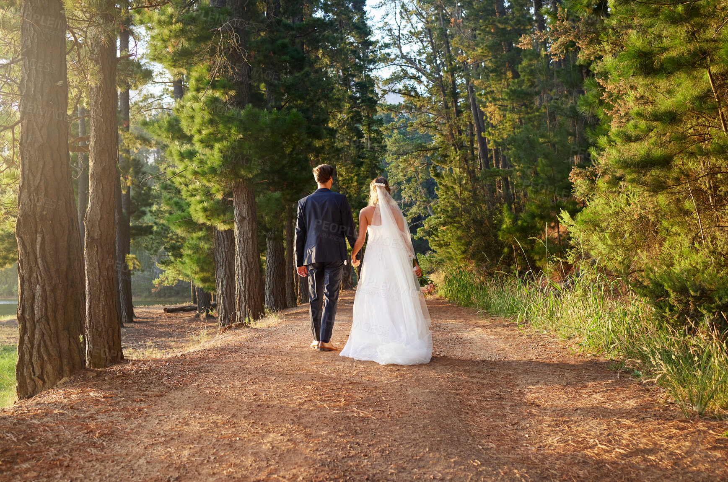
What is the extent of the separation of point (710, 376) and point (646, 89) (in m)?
4.29

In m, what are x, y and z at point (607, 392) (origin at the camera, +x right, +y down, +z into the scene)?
(2.03, 1.27, 3.86)

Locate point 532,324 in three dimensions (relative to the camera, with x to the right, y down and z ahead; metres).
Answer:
(2.59, 1.28, 7.10)

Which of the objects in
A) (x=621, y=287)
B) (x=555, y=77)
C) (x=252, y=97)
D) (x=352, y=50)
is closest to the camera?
(x=621, y=287)

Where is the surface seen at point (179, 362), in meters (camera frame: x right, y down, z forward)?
(-2.08, 1.37, 5.22)

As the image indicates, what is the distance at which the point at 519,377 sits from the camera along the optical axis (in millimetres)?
4531

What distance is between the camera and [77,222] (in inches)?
196

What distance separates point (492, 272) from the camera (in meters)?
12.2

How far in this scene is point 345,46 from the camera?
17.8m

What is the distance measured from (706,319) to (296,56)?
10.0 meters

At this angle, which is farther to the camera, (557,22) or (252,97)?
(252,97)

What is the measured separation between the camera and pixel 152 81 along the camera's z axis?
1350cm

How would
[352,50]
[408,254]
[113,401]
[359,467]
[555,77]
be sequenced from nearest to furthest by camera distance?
[359,467]
[113,401]
[408,254]
[555,77]
[352,50]

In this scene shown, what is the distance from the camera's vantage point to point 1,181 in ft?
23.4

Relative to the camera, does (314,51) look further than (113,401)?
Yes

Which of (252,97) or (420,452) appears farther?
(252,97)

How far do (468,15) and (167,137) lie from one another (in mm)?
18137

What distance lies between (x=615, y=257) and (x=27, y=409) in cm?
719

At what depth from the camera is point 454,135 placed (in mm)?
20766

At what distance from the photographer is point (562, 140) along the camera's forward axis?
11055mm

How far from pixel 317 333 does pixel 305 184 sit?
7.24 m

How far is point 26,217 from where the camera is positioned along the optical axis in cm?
455

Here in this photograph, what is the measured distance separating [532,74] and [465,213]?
31.9ft
